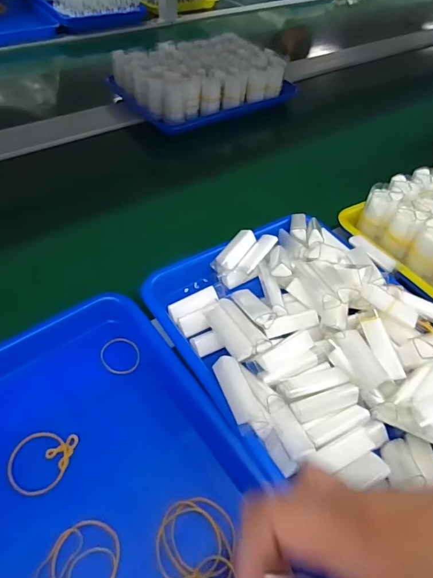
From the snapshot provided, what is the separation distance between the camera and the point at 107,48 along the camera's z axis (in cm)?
119.3

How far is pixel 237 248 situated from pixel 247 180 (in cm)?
42.2

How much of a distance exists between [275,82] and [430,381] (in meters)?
0.597

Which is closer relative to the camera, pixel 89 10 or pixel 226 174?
pixel 226 174

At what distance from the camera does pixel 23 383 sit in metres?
0.376

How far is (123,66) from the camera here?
696 millimetres

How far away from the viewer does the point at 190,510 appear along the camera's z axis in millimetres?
323

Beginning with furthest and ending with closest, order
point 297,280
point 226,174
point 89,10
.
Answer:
point 89,10, point 226,174, point 297,280

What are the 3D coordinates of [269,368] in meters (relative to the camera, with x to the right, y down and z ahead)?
(0.046, 0.070, 0.379)

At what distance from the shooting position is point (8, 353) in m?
0.383

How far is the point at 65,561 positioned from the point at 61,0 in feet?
4.134

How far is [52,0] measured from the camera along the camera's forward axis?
1032 millimetres

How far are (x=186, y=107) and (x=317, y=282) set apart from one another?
0.455 metres

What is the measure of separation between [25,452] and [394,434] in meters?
0.305

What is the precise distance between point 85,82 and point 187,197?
851mm

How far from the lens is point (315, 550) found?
18.4 centimetres

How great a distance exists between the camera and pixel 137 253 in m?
0.803

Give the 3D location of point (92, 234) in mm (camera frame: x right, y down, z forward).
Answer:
(-237, -104, 748)

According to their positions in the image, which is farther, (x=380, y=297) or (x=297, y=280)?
(x=297, y=280)

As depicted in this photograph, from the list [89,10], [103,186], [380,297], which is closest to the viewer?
[380,297]

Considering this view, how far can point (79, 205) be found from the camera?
0.730 m

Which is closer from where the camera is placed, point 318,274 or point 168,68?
point 318,274

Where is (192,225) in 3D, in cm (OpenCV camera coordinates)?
(-5.1, -13.7, 84.2)
